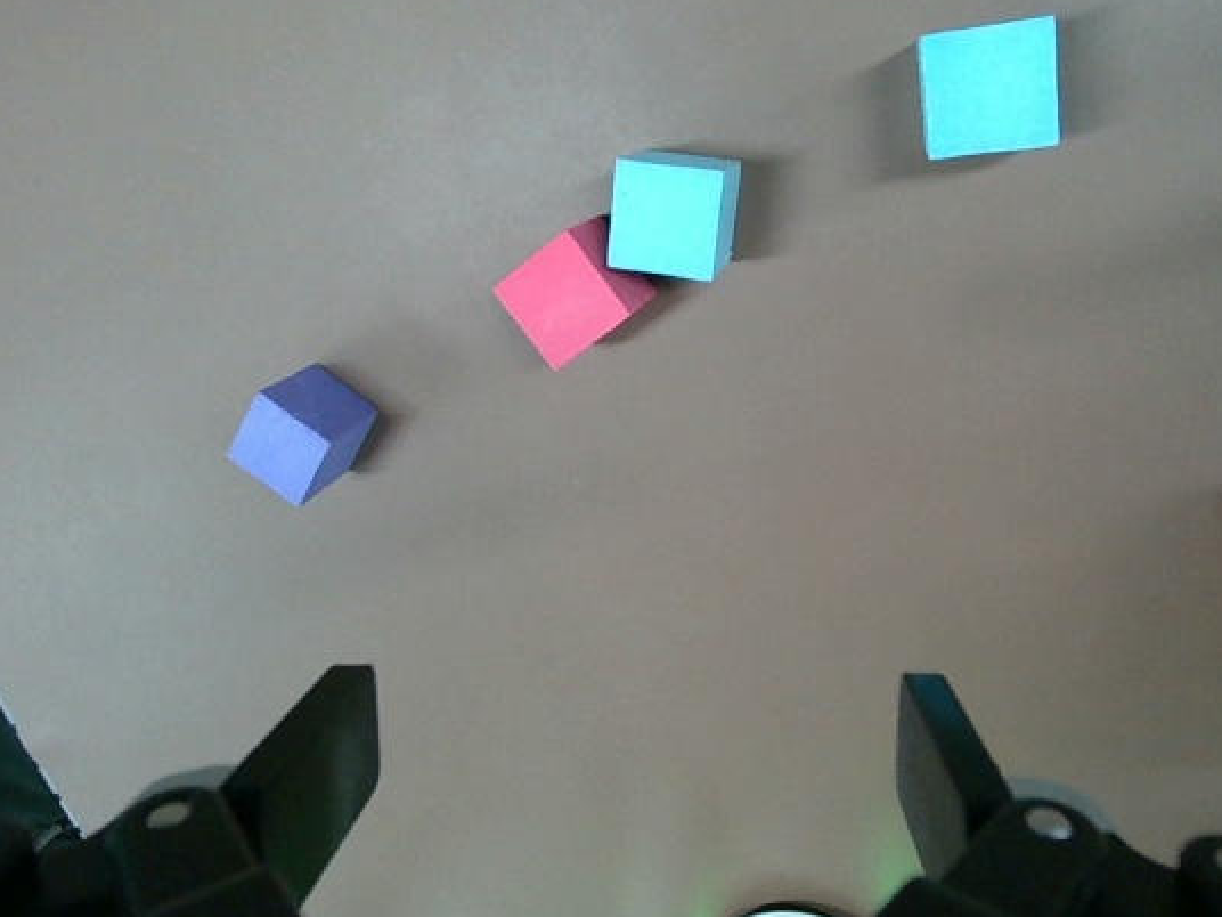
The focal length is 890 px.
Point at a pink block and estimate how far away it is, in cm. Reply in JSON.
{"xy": [564, 295], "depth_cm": 49.8}
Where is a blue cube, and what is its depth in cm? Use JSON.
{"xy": [302, 436], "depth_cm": 56.9}
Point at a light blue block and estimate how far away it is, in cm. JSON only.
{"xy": [675, 201], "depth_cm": 46.6}
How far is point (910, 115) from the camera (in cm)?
48.6
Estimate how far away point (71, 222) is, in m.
0.625
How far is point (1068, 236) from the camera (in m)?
0.488
